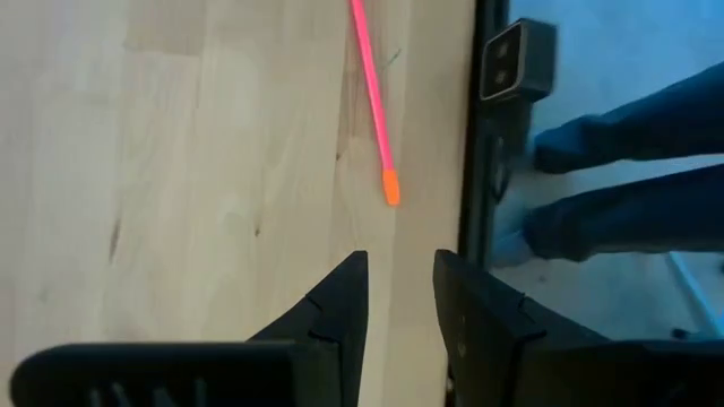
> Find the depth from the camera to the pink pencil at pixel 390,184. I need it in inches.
10.5
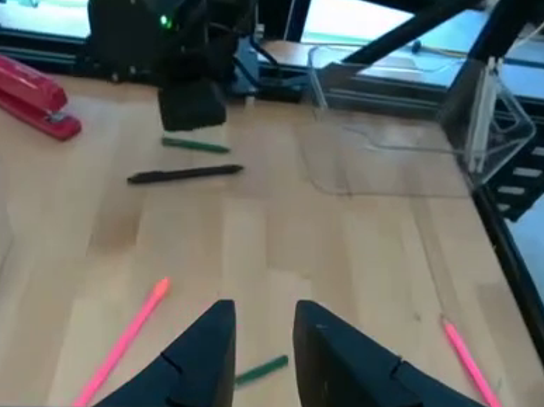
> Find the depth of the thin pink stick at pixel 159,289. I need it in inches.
17.8
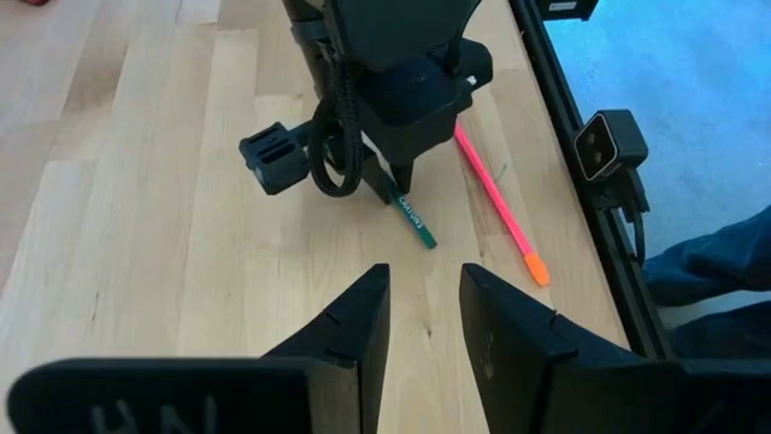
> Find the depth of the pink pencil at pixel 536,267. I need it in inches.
12.1
